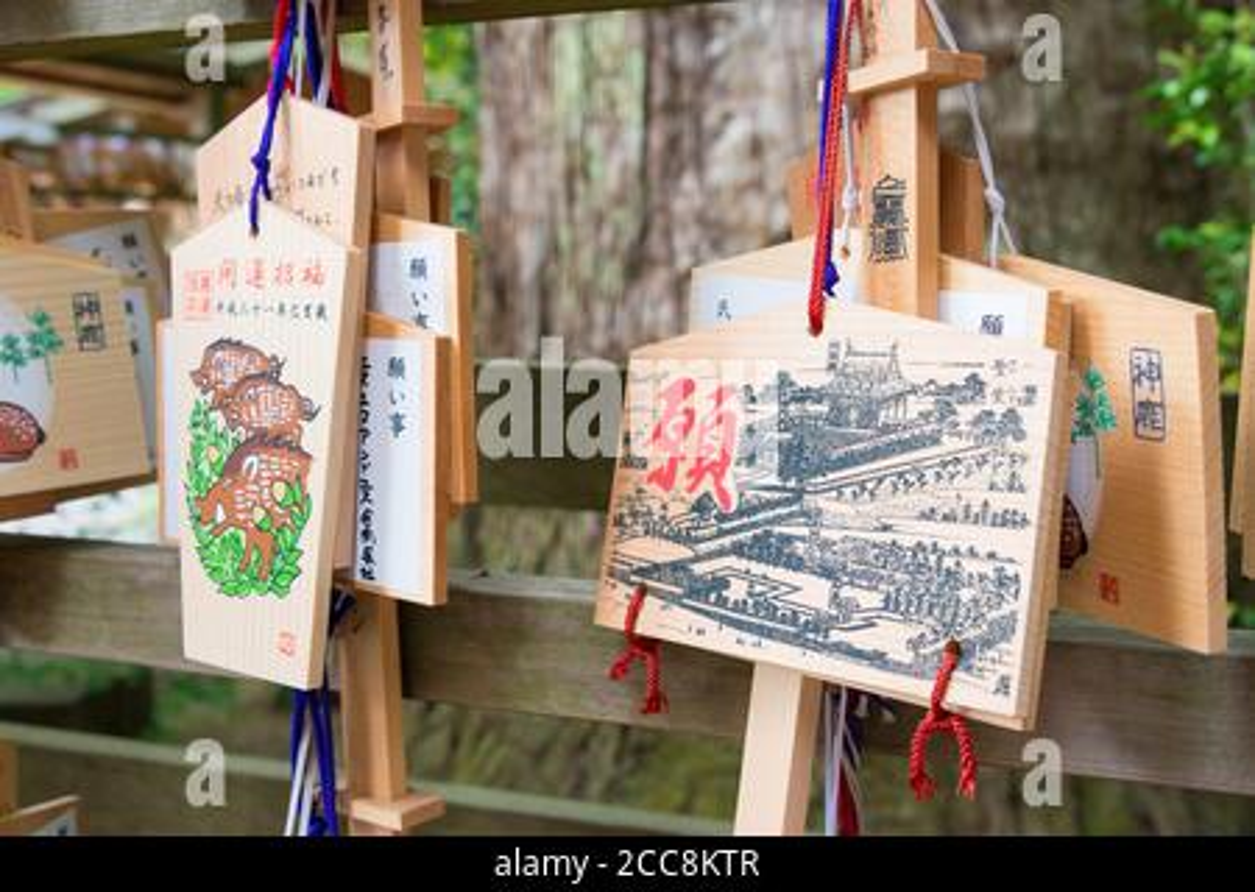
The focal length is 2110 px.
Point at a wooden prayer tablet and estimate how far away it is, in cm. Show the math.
Position in the image: (263, 439)
Edges: (257, 673), (269, 204)
Size in pixels = √((269 - 257)² + (673 - 204)²) = 469 px
Physical size ≈ 15.2 cm
Depth = focal length · physical size / size in pixels = 2110 · 15.2 / 469 = 68.4 cm
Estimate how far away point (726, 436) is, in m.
0.64
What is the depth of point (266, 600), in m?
0.68
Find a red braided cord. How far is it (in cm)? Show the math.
Position in the image: (941, 726)
Edges: (930, 798), (946, 645)
Size in pixels = √((946 - 930)² + (798 - 645)²) = 154 px
Physical size ≈ 4.3 cm
Depth = focal length · physical size / size in pixels = 2110 · 4.3 / 154 = 58.9 cm
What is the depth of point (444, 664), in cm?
76.2
